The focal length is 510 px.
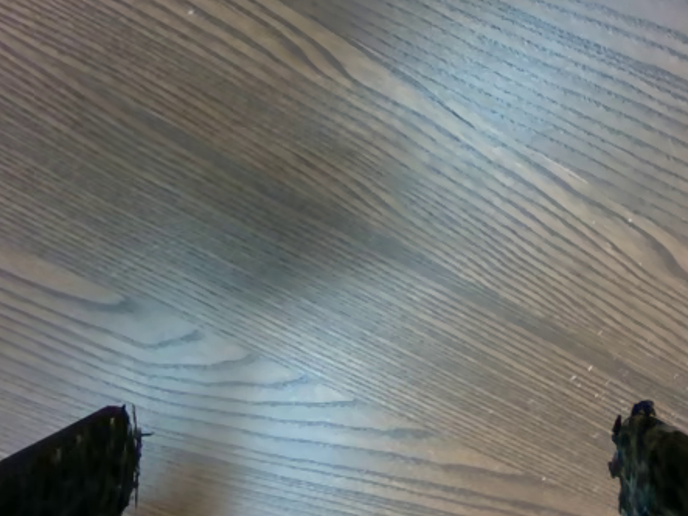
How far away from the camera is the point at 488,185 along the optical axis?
24.5 centimetres

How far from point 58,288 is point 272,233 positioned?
0.368 ft

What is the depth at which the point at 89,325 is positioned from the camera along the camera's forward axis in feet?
0.890

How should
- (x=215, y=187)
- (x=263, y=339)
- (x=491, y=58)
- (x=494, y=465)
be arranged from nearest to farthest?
(x=491, y=58)
(x=215, y=187)
(x=263, y=339)
(x=494, y=465)

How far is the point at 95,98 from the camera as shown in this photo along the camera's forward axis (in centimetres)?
23.5

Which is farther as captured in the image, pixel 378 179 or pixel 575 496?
pixel 575 496

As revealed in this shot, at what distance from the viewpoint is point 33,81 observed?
0.763 feet

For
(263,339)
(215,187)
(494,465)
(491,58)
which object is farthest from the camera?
(494,465)

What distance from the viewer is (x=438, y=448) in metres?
0.296

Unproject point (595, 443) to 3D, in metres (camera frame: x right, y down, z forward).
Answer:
(0.154, 0.114, 0.296)

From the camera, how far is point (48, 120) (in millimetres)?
238

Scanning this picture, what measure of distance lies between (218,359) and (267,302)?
44 mm

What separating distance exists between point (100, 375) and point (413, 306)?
172mm

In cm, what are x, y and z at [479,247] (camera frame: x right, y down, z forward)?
(7.0, -0.5, 25.5)

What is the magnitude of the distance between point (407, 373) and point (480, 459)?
7.7 cm

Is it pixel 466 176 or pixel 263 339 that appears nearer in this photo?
pixel 466 176

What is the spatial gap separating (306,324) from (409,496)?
0.436ft

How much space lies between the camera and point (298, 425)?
291 millimetres

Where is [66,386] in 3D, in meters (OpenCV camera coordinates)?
(-0.149, 0.069, 0.283)

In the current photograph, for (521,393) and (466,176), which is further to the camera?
(521,393)

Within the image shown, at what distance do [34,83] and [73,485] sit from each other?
0.211 m

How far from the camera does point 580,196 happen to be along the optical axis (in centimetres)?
24.6

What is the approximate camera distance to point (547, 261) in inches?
10.13
